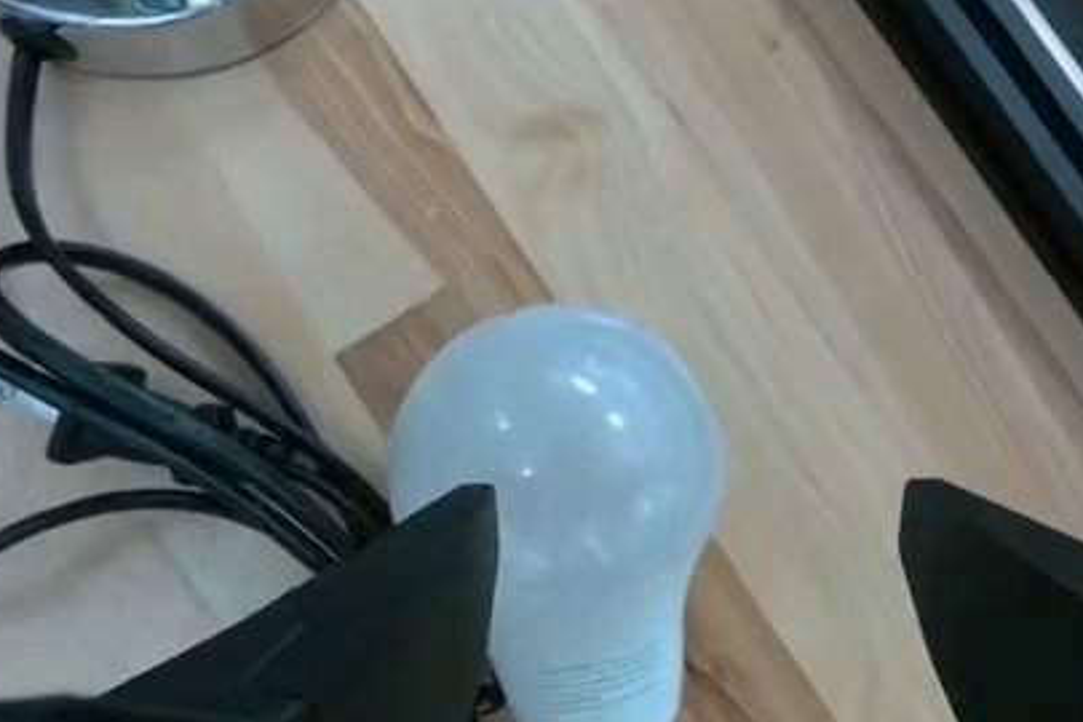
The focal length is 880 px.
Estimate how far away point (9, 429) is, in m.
0.17
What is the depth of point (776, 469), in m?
0.19
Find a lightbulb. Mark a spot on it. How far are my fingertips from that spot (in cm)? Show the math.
Where the fingertips would meet: pixel (723, 514), depth ≈ 10.9 cm
Lightbulb: pixel (554, 560), depth ≈ 13.4 cm
Forward = object depth - fingertip depth = 13.4 - 10.9 = 2.5 cm
Right of the fingertips ≈ -2.3 cm
Down from the fingertips ≈ 1.1 cm
Distance = sqrt(forward^2 + right^2 + down^2) = sqrt(2.5^2 + (-2.3)^2 + 1.1^2) = 3.6 cm
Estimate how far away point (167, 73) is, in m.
0.18
